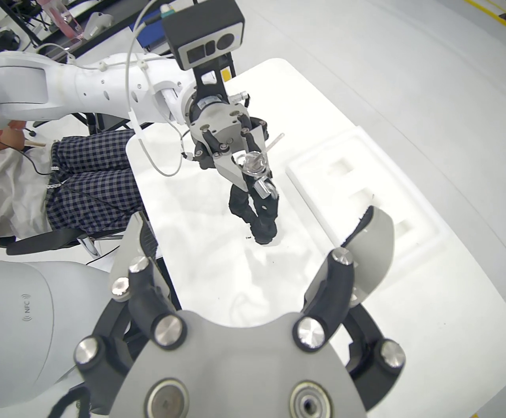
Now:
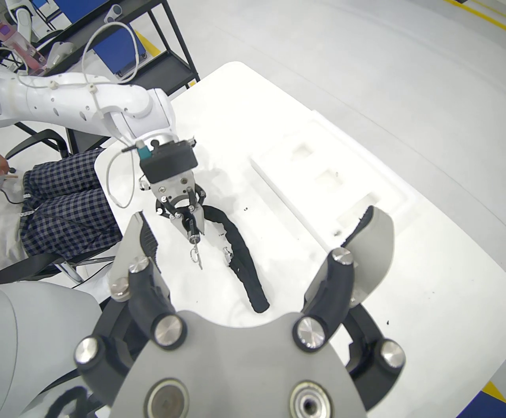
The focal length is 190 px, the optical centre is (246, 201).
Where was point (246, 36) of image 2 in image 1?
[283, 25]
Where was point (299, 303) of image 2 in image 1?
hidden
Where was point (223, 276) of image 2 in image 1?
[246, 278]
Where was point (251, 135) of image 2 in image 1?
[288, 141]
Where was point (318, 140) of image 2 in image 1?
[358, 158]
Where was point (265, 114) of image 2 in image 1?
[305, 121]
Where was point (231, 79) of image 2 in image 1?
[273, 77]
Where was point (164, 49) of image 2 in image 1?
hidden
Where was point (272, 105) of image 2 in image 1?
[313, 112]
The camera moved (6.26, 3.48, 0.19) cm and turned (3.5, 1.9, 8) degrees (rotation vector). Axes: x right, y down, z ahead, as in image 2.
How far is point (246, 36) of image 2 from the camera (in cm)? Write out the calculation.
Same point in image 1: (283, 25)
Lens distortion: too large to triangulate
Depth by eye ~ 171.5 cm
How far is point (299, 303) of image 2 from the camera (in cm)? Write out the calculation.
Same point in image 1: hidden, so can't triangulate
Depth by eye ~ 36.3 cm
